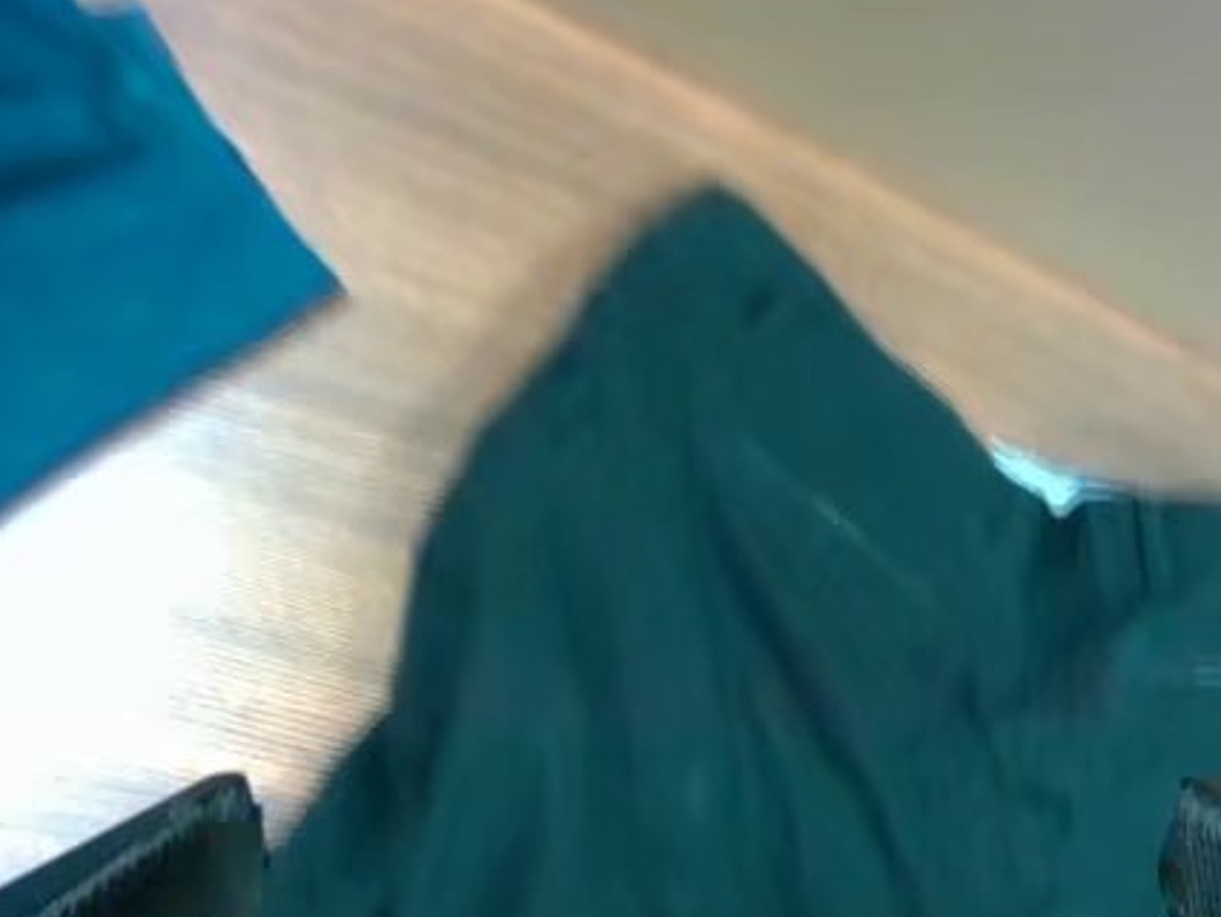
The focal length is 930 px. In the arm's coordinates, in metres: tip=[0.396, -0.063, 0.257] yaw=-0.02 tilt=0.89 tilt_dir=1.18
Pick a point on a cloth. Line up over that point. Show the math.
Cloth: pixel (53, 250)
Spot straight below the gripper: (413, 827)
Gap right in the picture ~ -0.144 m
Gap up in the picture ~ 0.187 m
Picture right, in the arm's axes = (cos(yaw), sin(yaw)) = (cos(-0.02), sin(-0.02)) = (1.000, -0.020)
Picture up, in the arm's axes = (-sin(yaw), cos(yaw)) = (0.020, 1.000)
Move = gap right * picture right + gap up * picture up = -0.144 * (1.000, -0.020) + 0.187 * (0.020, 1.000) = (-0.140, 0.190) m
New position = tip + move = (0.396, -0.063) + (-0.140, 0.190) = (0.256, 0.127) m
Distance to move = sqrt((-0.140)**2 + 0.190**2) = 0.236 m
Already lined up (within 0.02 m)? 0.236 >= 0.02, so no
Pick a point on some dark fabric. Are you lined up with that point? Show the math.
Dark fabric: pixel (818, 700)
Spot straight below the gripper: (413, 827)
Gap right in the picture ~ 0.159 m
Gap up in the picture ~ 0.052 m
Picture right, in the arm's axes = (cos(yaw), sin(yaw)) = (cos(-0.02), sin(-0.02)) = (1.000, -0.020)
Picture up, in the arm's axes = (-sin(yaw), cos(yaw)) = (0.020, 1.000)
Move = gap right * picture right + gap up * picture up = 0.159 * (1.000, -0.020) + 0.052 * (0.020, 1.000) = (0.160, 0.049) m
New position = tip + move = (0.396, -0.063) + (0.160, 0.049) = (0.556, -0.014) m
Distance to move = sqrt(0.160**2 + 0.049**2) = 0.167 m
Lined up (within 0.02 m)? 0.167 >= 0.02, so no
